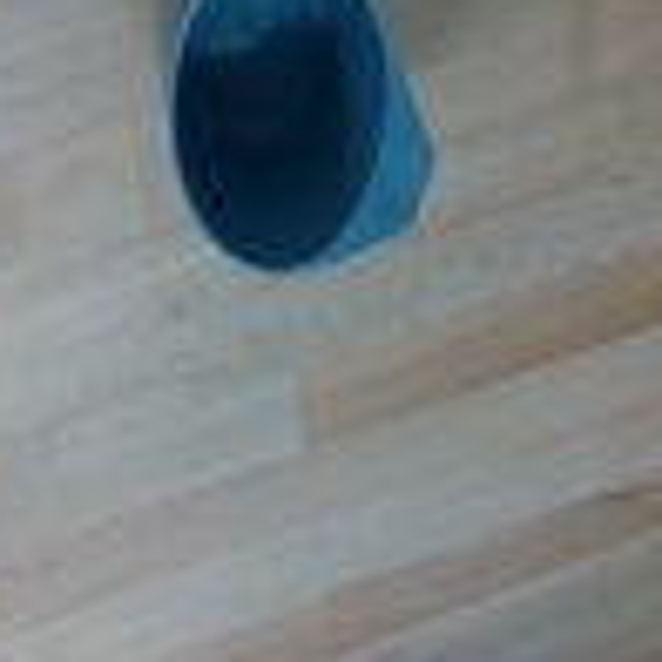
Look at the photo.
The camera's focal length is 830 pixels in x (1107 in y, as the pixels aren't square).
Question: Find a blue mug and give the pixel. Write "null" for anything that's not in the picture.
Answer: (293, 97)

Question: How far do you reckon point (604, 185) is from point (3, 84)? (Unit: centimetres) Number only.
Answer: 28.8

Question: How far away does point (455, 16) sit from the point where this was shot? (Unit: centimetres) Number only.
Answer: 38.5

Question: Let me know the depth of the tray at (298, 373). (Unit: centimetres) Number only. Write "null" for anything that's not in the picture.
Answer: null

